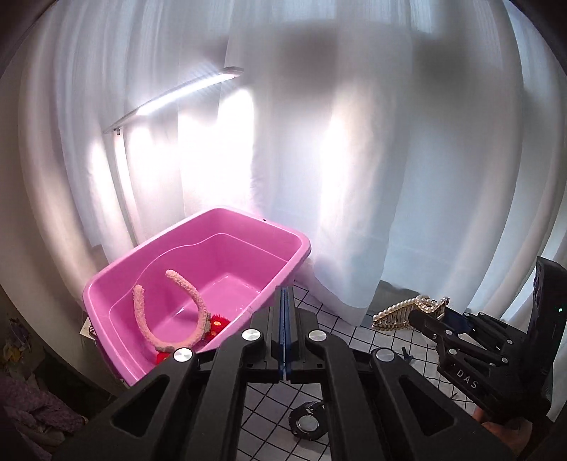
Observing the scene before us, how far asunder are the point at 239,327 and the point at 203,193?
40.4 cm

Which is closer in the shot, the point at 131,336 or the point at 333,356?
the point at 333,356

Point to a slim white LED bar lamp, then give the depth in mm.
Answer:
[177, 95], 263 mm

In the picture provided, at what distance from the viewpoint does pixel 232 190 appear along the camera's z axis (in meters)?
0.436

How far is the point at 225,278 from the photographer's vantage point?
54.1cm

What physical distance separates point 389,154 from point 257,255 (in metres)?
0.329

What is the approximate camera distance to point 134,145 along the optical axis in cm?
38.9

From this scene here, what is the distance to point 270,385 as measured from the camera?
0.327 m

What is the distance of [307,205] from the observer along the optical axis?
444 mm

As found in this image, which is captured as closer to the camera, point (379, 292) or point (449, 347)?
point (449, 347)

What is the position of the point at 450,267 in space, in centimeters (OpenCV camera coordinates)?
(30.1, 5.5, 30.5)

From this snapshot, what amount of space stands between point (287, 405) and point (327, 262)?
285 mm

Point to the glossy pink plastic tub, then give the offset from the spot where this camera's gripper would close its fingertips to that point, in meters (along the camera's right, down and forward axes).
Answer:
[198,279], offset (-0.203, 0.067, 0.351)

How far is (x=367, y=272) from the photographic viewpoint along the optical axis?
1.182 feet

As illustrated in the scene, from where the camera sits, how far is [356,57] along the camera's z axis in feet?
0.680

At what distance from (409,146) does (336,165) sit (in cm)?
14.0

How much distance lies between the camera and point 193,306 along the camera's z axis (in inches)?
17.94

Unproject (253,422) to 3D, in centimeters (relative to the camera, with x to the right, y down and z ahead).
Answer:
(-5.2, 31.1, 26.3)
